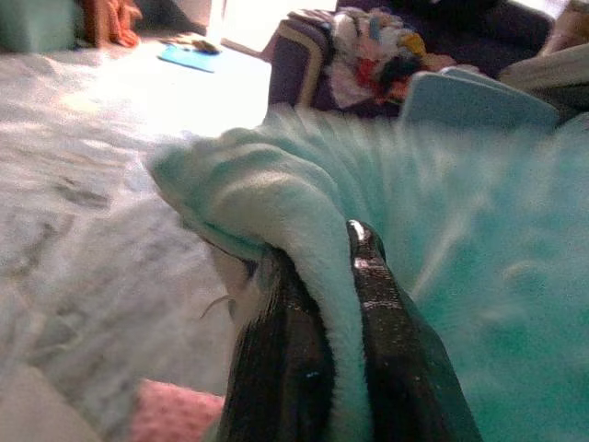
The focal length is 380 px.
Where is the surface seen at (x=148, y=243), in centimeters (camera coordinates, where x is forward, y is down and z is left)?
(116.8, 7.2, 46.3)

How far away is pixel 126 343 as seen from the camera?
0.913 m

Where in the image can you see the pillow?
[277,203]

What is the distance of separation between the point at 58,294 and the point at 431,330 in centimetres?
111.1

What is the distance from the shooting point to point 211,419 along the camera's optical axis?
0.476 metres

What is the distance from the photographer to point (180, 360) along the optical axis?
917 mm

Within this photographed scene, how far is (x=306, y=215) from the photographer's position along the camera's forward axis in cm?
7.2

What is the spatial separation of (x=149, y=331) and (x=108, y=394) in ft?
0.538

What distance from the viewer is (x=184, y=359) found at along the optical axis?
0.920 metres

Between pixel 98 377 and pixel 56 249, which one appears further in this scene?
pixel 56 249

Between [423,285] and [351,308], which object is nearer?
[351,308]

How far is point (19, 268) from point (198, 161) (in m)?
1.109

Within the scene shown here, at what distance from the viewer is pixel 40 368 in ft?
2.742

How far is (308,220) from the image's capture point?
7.0cm

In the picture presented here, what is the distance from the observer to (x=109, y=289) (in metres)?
1.008

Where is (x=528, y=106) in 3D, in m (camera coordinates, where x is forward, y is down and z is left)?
(1.122, -0.342, -0.691)

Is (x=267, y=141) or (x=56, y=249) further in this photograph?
(x=56, y=249)

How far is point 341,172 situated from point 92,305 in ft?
3.347
